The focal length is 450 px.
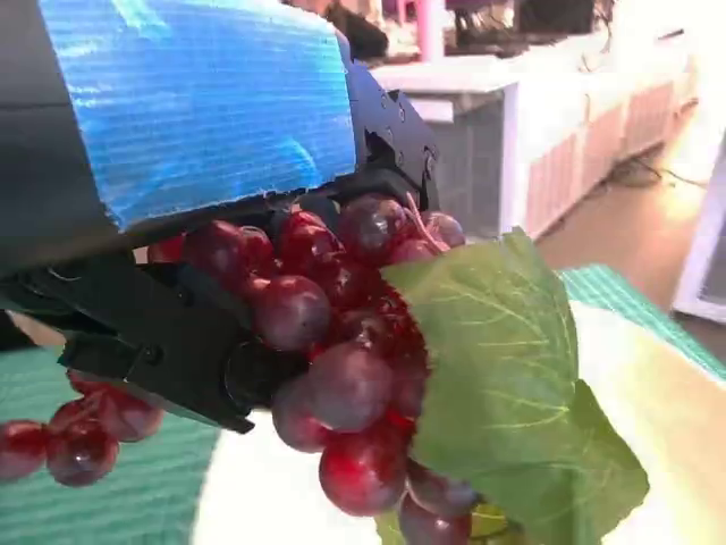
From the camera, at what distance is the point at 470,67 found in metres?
1.33

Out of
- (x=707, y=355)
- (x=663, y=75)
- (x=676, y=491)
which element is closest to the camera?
(x=676, y=491)

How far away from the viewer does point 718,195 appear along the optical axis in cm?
116.2

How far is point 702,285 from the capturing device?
1.31 m

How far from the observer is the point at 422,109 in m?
1.38

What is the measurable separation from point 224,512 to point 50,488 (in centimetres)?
14.9

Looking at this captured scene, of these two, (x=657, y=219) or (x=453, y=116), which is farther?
(x=657, y=219)

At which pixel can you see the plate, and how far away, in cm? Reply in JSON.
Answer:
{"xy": [658, 410], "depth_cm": 22.8}

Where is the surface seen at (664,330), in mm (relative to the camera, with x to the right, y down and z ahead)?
(213, 39, 310)

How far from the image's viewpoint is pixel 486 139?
1.57 meters

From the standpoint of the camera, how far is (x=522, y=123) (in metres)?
1.48

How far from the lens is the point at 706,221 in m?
1.21

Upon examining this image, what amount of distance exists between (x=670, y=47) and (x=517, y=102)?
1600 millimetres

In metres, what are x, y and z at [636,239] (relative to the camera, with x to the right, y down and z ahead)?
(1.123, -0.148, 1.799)

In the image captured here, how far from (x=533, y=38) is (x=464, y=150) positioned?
0.48 meters

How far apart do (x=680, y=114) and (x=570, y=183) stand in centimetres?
170.8

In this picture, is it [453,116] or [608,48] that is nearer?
[453,116]

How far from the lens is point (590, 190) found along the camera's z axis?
2204 millimetres

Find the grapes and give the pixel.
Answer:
[342, 342]
